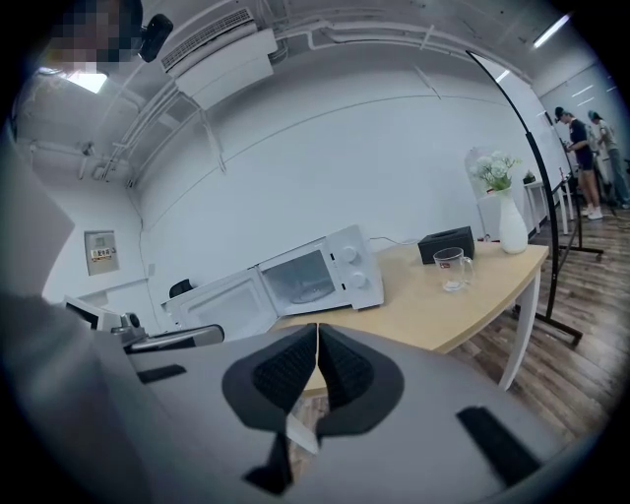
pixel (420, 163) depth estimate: 111cm
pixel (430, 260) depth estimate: 53cm
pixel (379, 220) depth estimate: 119cm
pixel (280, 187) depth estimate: 124cm
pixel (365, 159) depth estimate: 116cm
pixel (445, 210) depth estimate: 112cm
